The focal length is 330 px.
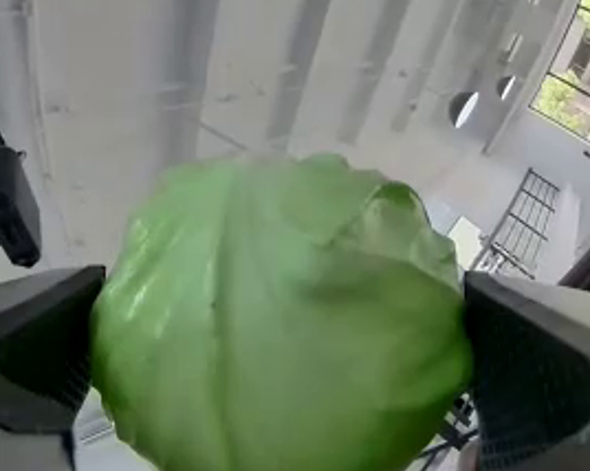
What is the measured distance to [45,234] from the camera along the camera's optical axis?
229.2 centimetres

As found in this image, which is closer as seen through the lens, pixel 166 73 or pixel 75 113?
pixel 75 113

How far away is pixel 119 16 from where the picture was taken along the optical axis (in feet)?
5.234

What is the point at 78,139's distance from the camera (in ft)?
6.478

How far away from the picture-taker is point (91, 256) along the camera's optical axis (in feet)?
9.357

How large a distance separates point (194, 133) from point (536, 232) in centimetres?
549.6

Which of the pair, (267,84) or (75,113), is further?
(267,84)

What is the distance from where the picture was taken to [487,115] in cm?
610.2

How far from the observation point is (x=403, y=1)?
3371 mm

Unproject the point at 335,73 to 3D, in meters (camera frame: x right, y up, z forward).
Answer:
(0.523, 1.933, 3.693)

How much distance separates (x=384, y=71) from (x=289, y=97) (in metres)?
1.555

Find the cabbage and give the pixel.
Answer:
[285,355]

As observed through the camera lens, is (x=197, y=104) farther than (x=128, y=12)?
Yes

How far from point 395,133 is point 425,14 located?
7.216ft

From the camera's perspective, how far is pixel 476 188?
5948mm

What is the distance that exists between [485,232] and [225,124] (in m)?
4.571

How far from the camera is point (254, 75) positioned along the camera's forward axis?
2954mm

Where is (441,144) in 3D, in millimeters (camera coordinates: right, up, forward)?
(3003, 1707, 6313)
